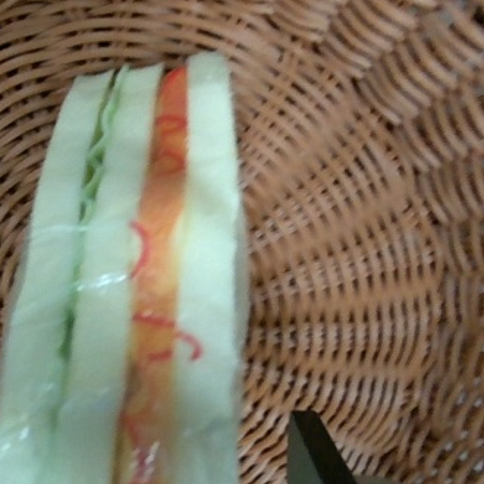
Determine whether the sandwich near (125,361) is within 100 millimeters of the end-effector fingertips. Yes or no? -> yes
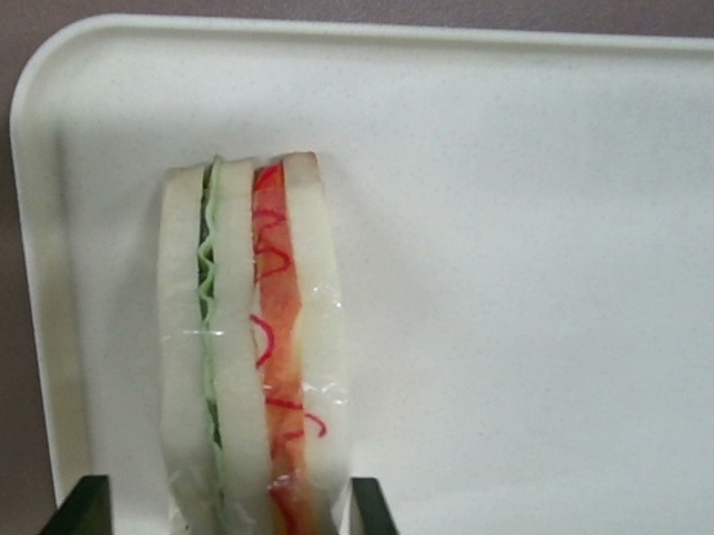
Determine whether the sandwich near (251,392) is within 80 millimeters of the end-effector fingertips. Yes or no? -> yes
